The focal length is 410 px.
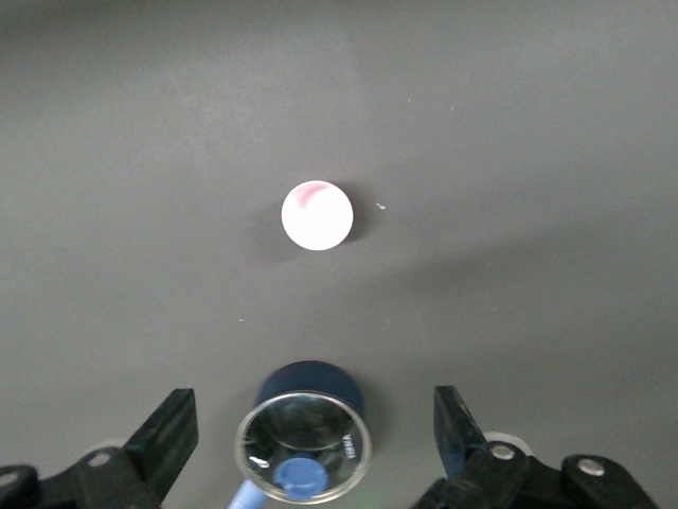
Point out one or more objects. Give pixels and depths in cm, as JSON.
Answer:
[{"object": "pink cup", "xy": [316, 215], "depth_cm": 44.9}]

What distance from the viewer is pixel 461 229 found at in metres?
0.529

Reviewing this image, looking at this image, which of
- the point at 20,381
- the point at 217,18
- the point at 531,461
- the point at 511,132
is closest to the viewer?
the point at 531,461

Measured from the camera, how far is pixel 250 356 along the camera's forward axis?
579 mm

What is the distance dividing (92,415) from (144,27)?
1.761ft

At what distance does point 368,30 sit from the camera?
1.524 ft

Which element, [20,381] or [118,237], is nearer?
[118,237]

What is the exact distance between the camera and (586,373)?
0.589m

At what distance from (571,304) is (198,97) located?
0.552 metres

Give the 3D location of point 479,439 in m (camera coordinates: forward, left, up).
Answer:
(0.117, -0.039, -0.052)

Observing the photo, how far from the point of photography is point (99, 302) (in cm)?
55.6

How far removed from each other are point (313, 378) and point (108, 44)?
18.58 inches

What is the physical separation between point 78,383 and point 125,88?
41.7cm

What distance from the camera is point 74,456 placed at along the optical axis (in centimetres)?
62.6

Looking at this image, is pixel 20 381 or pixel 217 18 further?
pixel 20 381

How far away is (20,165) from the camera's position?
1.655 ft

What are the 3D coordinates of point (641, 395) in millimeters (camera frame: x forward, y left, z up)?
(599, -440, -200)

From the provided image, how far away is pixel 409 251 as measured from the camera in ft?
1.763
